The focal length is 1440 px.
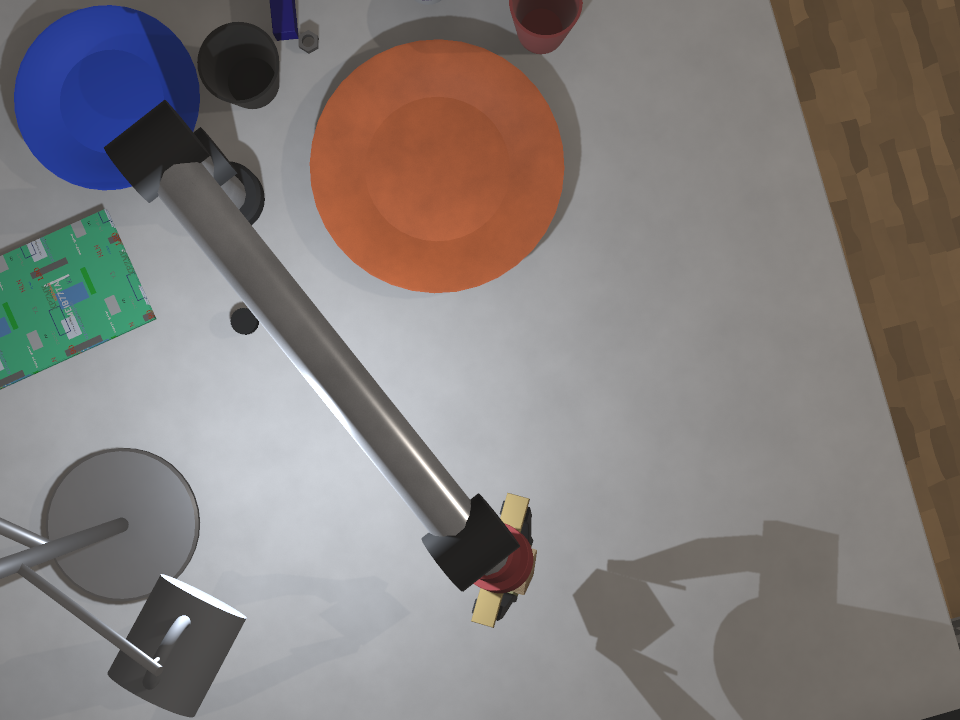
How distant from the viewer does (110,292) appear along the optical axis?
57.39 inches

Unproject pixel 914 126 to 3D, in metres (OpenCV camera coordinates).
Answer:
(0.645, -0.347, 2.138)

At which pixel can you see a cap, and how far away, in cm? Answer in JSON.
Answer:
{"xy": [244, 321], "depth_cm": 145.0}

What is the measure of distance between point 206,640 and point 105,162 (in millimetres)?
568

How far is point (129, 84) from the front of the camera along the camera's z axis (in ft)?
4.82

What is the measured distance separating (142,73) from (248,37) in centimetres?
13.0

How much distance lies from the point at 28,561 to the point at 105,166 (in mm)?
487

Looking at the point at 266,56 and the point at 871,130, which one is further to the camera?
the point at 871,130

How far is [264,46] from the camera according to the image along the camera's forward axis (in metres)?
1.42

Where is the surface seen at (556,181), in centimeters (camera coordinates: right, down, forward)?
(7.7, -18.0, 144.8)

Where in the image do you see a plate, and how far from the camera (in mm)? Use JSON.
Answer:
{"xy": [99, 89], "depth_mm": 1468}

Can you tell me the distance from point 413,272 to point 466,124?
162 mm

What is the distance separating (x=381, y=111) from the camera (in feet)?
4.81

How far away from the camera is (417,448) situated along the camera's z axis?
42.70 inches

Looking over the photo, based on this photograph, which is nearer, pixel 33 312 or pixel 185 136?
pixel 185 136

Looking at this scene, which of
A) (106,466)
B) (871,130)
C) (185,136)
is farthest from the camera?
(871,130)

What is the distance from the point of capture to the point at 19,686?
1457 millimetres

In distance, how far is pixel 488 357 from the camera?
1465 mm

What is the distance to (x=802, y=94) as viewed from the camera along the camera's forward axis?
2139 millimetres
